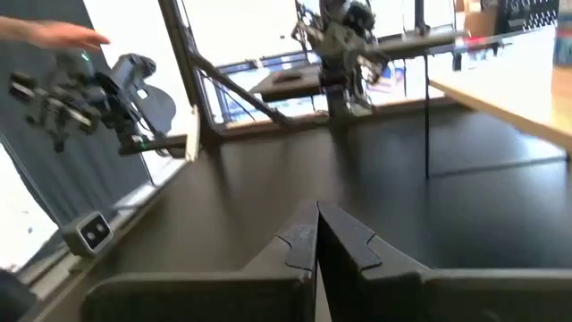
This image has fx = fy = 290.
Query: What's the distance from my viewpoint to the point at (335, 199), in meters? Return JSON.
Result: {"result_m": 0.435}
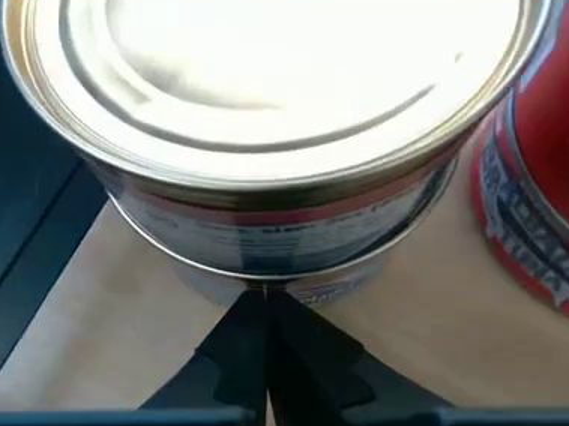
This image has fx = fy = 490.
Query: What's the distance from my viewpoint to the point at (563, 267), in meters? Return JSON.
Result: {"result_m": 0.122}
